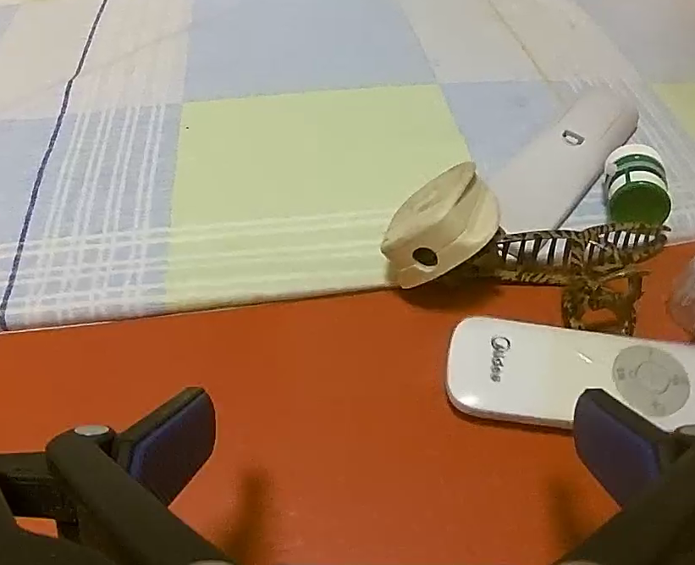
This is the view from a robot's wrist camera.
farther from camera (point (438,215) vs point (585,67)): point (585,67)
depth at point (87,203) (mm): 282
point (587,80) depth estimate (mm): 368
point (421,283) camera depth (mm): 240
